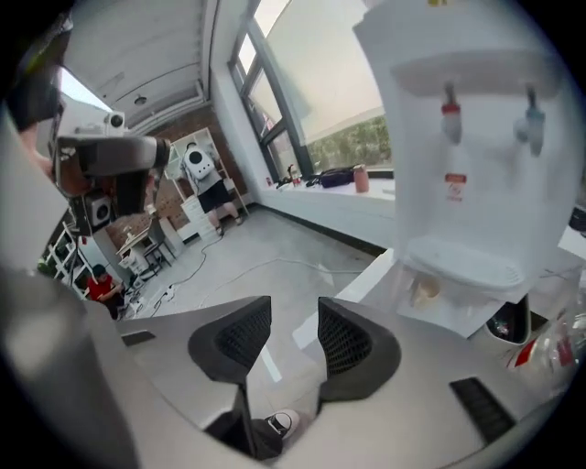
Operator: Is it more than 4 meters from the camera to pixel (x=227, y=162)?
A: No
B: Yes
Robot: A
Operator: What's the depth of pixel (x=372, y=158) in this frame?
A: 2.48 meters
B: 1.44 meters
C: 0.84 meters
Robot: C
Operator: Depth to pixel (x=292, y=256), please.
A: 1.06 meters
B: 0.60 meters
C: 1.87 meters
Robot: A
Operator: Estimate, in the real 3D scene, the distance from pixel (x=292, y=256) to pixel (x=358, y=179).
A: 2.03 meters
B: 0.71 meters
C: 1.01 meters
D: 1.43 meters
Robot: B
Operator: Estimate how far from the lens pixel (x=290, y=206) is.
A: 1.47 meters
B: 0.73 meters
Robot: A
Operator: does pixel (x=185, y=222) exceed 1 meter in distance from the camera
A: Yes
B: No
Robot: A
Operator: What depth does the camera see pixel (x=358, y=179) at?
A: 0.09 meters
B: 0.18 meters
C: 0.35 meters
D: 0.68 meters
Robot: D
